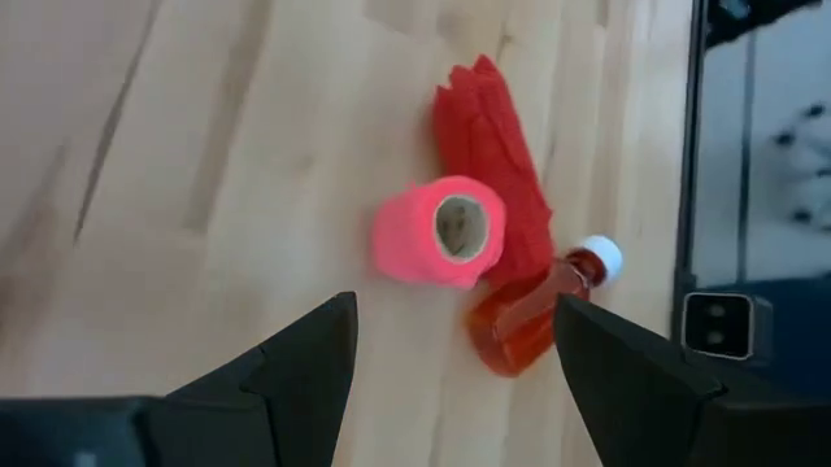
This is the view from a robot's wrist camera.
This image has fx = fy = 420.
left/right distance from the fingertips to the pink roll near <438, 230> Left 0.2 centimetres.
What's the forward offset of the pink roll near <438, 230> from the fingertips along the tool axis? 8.0 centimetres.
